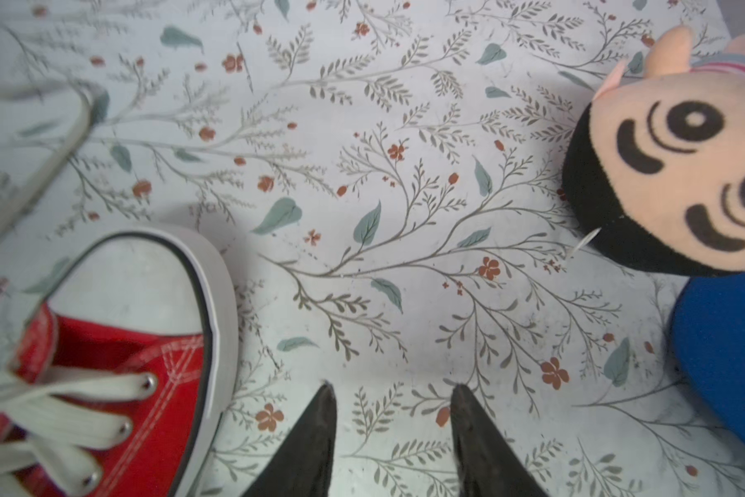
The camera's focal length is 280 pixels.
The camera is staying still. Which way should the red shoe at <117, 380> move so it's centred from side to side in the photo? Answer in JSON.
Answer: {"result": "right"}
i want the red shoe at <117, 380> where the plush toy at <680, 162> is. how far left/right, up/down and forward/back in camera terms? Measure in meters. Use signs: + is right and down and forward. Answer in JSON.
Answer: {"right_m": 0.263, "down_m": -0.092, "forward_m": 0.027}
